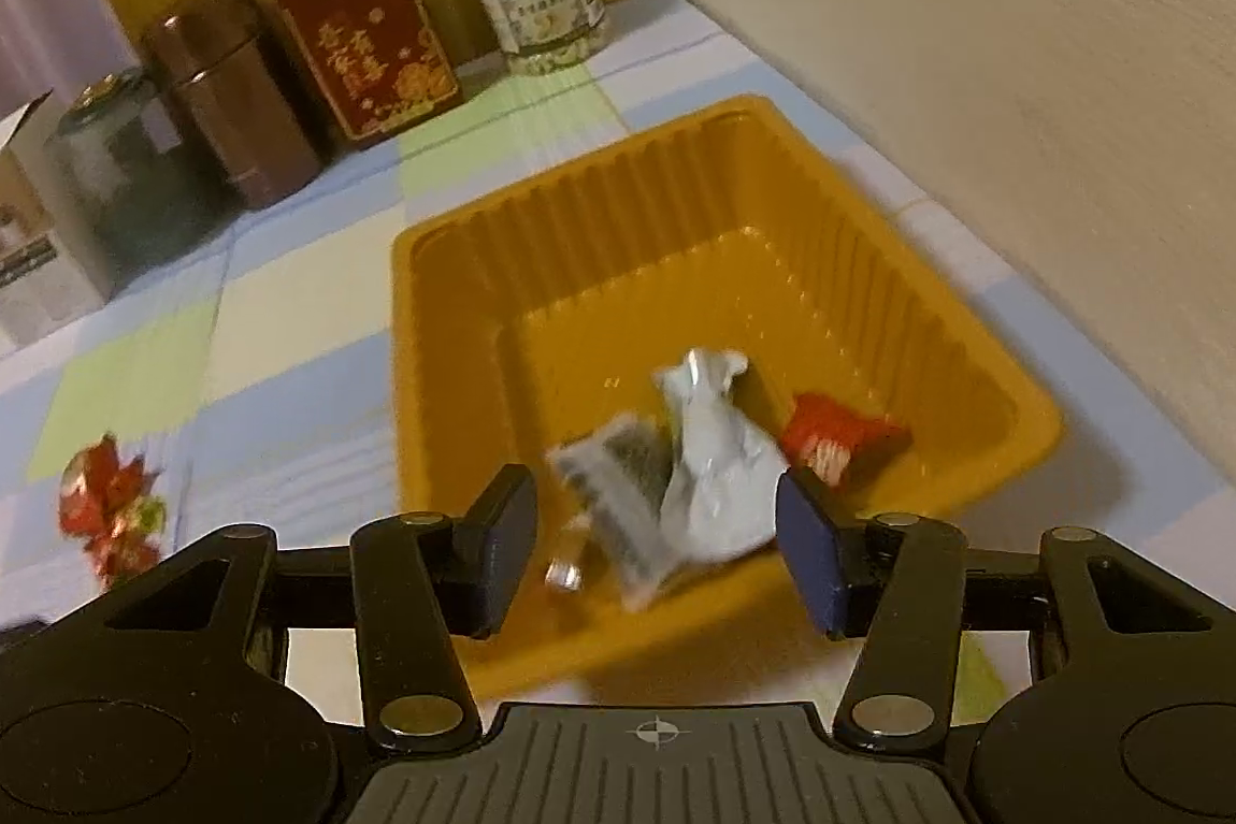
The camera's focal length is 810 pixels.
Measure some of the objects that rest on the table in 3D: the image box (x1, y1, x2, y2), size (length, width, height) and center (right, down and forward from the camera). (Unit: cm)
- red candy wrapper: [779, 393, 910, 488]; [4.2, 3.9, 2.7]; [8.6, 1.7, 30.4] cm

